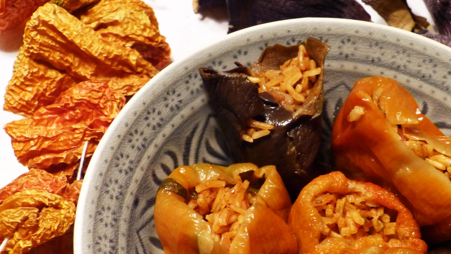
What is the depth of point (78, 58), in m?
0.380
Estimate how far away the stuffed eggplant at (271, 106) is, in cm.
34.9
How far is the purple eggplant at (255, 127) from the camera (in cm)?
34.9
